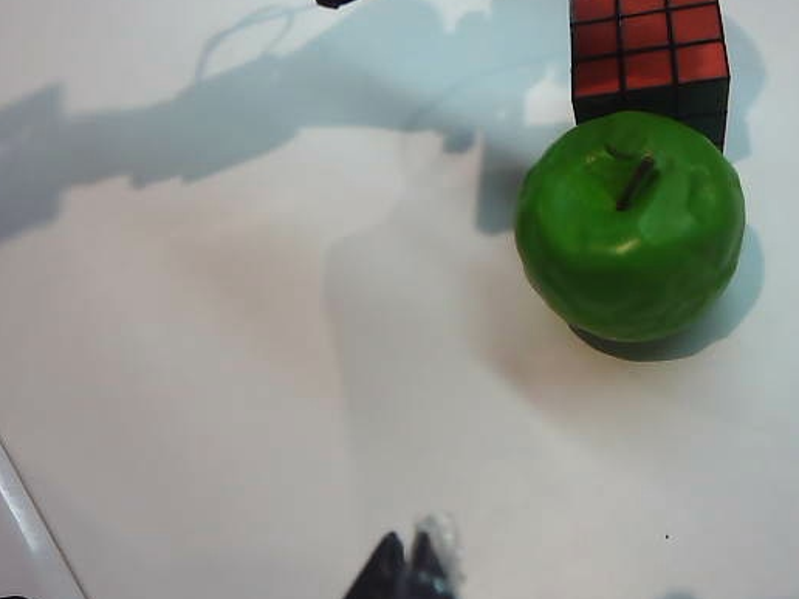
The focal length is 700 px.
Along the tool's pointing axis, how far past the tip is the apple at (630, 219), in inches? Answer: ~5.5 in
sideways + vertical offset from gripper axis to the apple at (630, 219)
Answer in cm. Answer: 5.5 cm to the right and 2.1 cm down
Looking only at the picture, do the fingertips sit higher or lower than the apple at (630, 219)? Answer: lower
